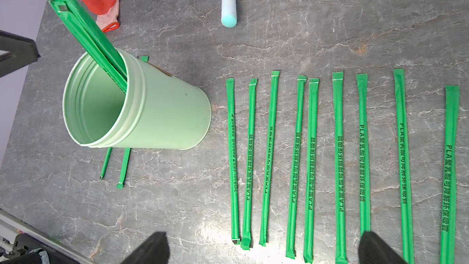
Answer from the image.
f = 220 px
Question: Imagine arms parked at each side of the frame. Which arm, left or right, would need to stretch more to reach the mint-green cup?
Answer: right

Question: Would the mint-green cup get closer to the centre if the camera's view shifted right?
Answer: no

